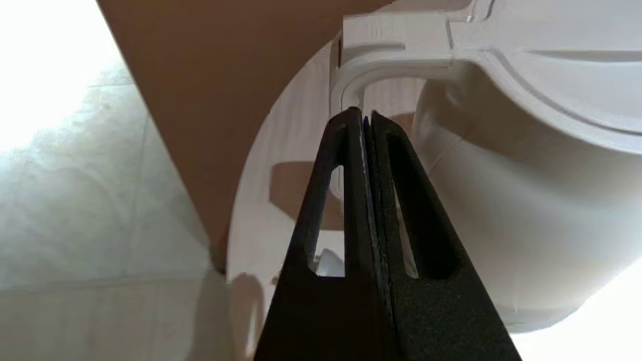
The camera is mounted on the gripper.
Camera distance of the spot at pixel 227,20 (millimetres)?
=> 588mm
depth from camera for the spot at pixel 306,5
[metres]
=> 0.576m
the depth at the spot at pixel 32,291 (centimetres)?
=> 117.9cm
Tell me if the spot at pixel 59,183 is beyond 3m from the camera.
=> no
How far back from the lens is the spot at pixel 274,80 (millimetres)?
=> 675mm
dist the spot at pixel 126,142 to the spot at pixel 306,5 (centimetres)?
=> 96.7cm
